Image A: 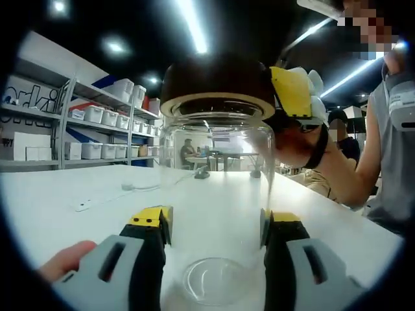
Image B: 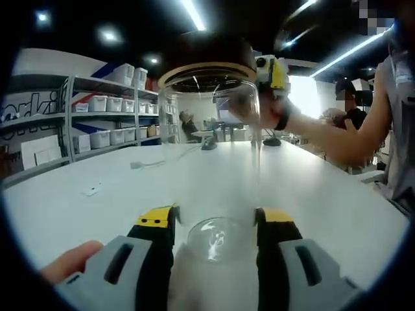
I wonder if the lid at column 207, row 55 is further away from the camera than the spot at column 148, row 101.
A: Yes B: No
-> B
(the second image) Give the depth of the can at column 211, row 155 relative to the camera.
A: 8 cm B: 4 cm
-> A
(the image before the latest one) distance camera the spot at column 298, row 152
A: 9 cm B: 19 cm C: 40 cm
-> B
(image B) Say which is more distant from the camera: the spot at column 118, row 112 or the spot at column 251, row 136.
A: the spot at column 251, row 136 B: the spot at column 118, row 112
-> B
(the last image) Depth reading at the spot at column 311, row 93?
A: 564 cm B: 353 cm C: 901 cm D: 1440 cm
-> B
